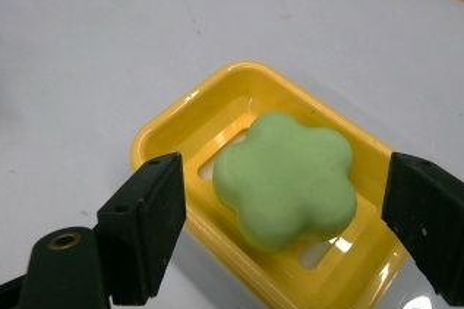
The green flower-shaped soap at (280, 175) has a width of 0.06 m.
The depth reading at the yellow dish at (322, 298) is 0.14 m.
